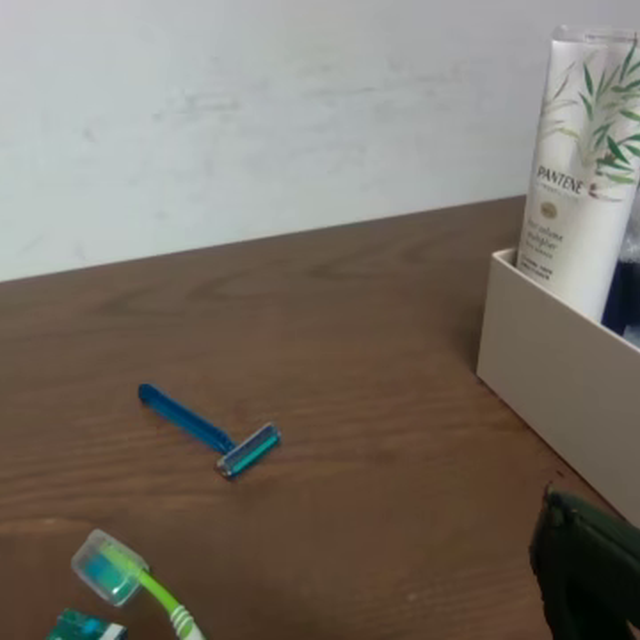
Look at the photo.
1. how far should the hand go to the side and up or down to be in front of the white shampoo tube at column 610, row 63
The move is 6.5 inches to the right and 2.5 inches up.
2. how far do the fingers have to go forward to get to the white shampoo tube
8.5 inches forward.
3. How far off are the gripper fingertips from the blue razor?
The blue razor is 9.7 inches away.
